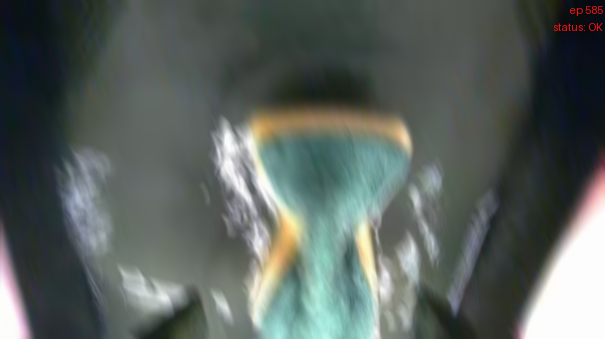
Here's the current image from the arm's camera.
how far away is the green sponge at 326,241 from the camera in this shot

about 125 millimeters

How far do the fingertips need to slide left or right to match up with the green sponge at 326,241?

6 millimeters right

